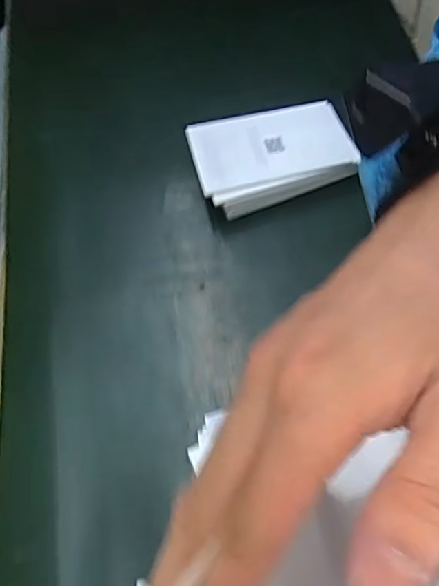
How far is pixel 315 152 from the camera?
42.2 cm

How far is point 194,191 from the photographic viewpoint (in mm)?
449

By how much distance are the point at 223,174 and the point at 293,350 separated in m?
0.27

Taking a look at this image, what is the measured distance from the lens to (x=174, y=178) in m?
0.46

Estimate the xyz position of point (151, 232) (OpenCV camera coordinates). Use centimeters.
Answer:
(-5.1, -4.9, 43.7)

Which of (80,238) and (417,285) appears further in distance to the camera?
(80,238)

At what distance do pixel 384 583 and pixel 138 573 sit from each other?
0.23 meters

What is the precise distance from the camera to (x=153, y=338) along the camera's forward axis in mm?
401

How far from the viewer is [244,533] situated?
15.6 centimetres

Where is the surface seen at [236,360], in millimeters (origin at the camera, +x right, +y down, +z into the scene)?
(14, 47, 388)

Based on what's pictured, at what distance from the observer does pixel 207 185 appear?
0.41 meters

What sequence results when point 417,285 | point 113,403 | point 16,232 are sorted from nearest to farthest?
point 417,285 < point 113,403 < point 16,232

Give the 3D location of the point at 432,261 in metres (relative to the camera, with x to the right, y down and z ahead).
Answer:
(0.072, -0.011, 0.172)

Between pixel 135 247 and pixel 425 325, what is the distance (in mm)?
310

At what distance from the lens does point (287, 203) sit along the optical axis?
440 mm

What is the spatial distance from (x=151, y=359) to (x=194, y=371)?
1.25 inches

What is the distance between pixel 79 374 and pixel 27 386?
4.2 centimetres

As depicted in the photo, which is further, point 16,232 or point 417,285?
point 16,232

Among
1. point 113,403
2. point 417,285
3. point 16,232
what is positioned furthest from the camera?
point 16,232

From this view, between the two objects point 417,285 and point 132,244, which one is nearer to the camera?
point 417,285

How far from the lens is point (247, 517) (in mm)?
158

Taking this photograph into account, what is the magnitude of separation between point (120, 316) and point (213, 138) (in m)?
0.16

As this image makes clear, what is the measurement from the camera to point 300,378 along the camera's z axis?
0.503 ft
